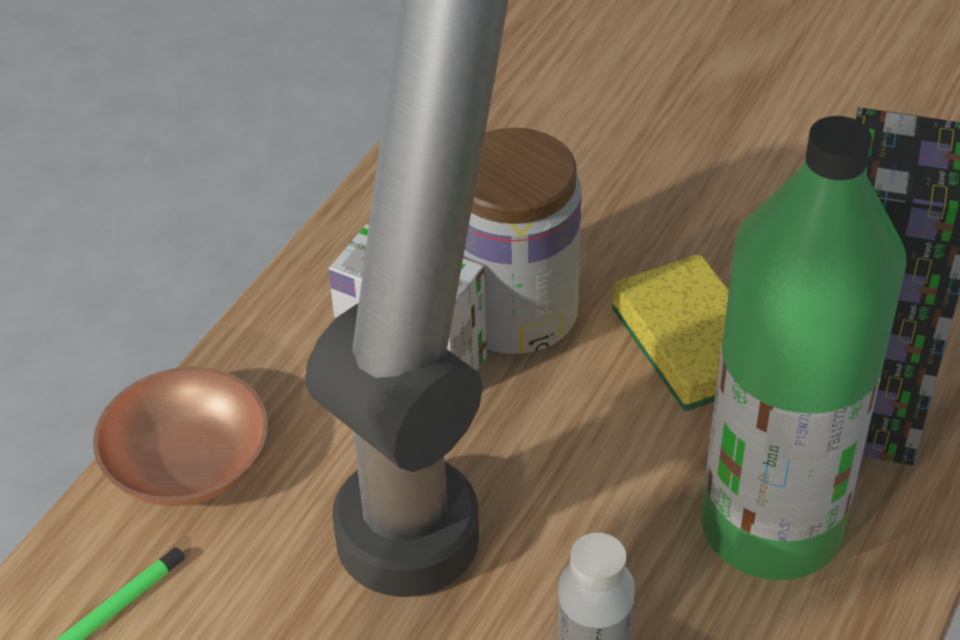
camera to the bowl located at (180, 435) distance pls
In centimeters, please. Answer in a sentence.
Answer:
From where the picture was taken, the bowl located at (180, 435) is about 107.6 cm away.
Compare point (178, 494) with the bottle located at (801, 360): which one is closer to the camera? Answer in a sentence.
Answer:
Comparing how far point (178, 494) and the bottle located at (801, 360) are from the camera, the nearer is the bottle located at (801, 360).
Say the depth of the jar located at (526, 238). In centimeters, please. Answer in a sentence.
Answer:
From the lens, the jar located at (526, 238) is about 104.0 cm away.
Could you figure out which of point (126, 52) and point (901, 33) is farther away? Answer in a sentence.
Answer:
Checking point (126, 52) against point (901, 33), the farther from the camera turns out to be point (126, 52).
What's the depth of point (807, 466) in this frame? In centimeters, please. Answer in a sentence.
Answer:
Along the camera's viewing axis, point (807, 466) is 91.4 cm out.
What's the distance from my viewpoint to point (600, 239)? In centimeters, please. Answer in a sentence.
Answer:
Point (600, 239) appears at a camera distance of 120.1 cm.
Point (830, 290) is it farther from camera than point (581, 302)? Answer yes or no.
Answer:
No.
